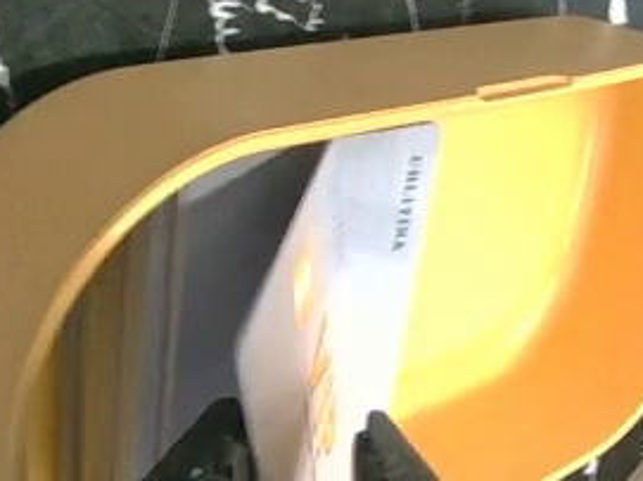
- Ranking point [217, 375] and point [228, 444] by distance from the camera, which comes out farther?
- Point [217, 375]
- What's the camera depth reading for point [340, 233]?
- 17.1 cm
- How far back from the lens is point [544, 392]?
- 26.5 cm
